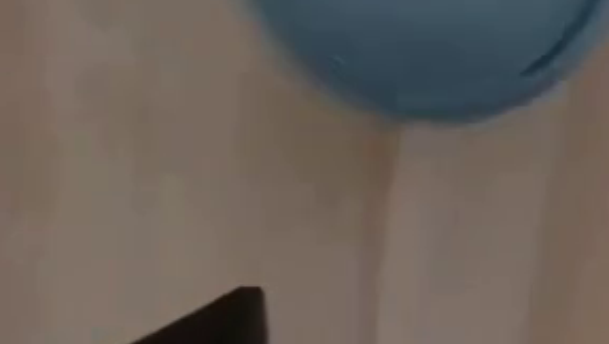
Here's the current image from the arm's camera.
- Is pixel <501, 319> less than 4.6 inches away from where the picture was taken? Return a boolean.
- false
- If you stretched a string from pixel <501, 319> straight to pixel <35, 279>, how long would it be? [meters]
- About 0.139 meters.
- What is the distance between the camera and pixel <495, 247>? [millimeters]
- Depth: 202 millimeters.
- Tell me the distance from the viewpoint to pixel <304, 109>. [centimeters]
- It's 19.8 centimeters away.
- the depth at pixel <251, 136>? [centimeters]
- That's 20.1 centimeters.
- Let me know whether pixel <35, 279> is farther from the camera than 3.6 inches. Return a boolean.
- true
